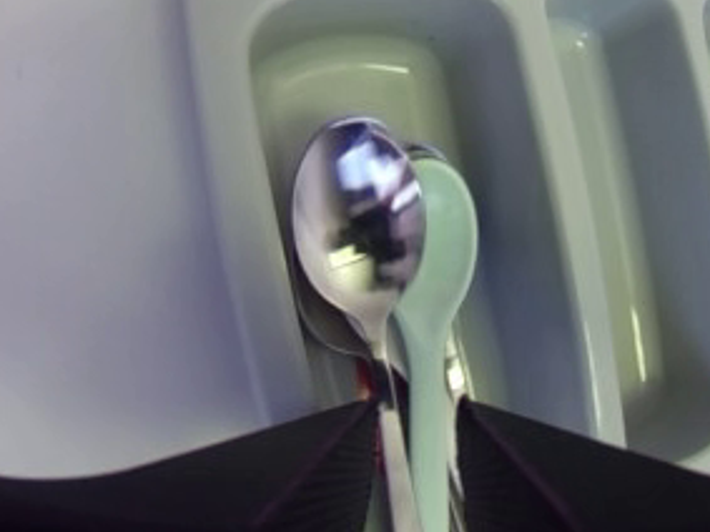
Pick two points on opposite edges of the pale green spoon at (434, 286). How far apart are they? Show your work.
Physical size ≈ 7.6 cm
Opposite edges: (416, 505), (445, 160)
Apparent size = √((445 - 416)² + (505 - 160)²) = 346 px
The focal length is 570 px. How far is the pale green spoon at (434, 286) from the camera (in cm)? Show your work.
Distance = focal length × physical size / apparent size = 570 × 7.6 / 346 = 12.5 cm
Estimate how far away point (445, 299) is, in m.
0.12
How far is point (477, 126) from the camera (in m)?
0.13
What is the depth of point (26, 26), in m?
0.11
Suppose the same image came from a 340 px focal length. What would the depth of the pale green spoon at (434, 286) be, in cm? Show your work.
Distance = focal length × physical size / apparent size = 340 × 7.6 / 346 = 7.5 cm
